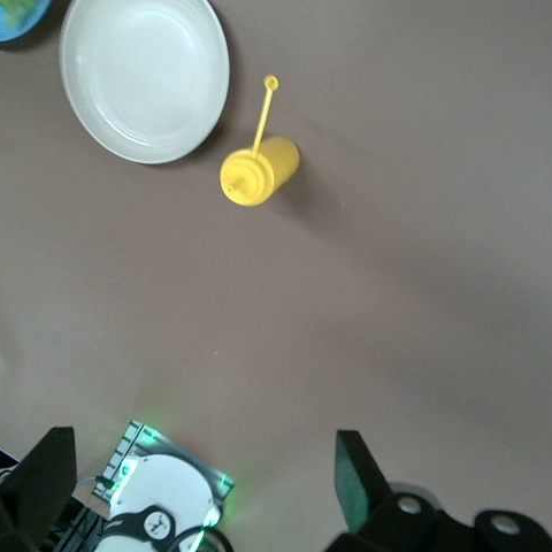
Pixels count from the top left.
For the arm to point straight at the yellow plastic squeeze bottle, its up/down shift in the gripper's own frame is 12.2 cm up.
To be in line with the yellow plastic squeeze bottle, the fingertips should slide 2.4 cm right.
For the fingertips to be even with the yellow plastic squeeze bottle, the arm must advance 21.8 cm.
